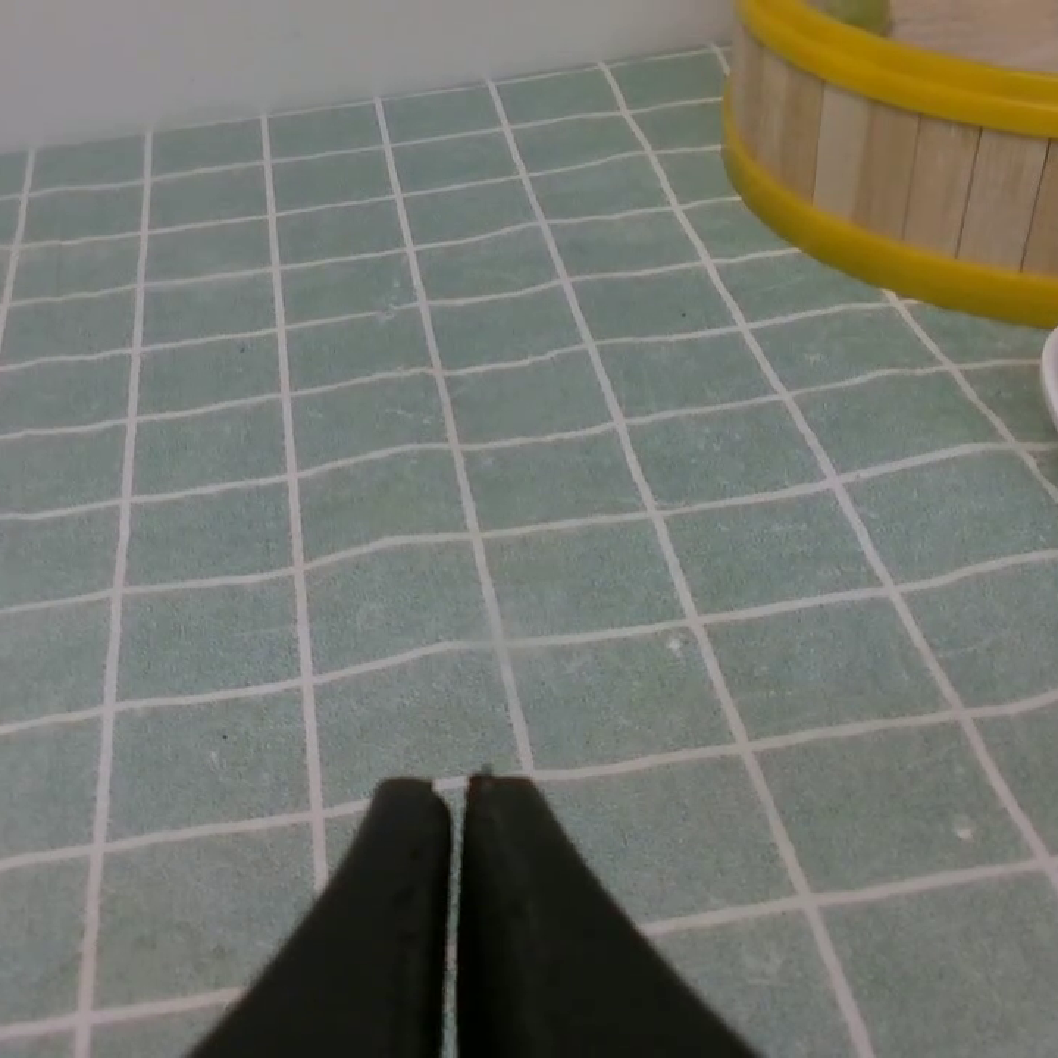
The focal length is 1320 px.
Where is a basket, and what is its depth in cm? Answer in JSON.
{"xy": [1029, 196], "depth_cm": 36.7}
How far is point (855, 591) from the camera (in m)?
0.317
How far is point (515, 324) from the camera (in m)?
0.416
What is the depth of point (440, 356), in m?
0.406
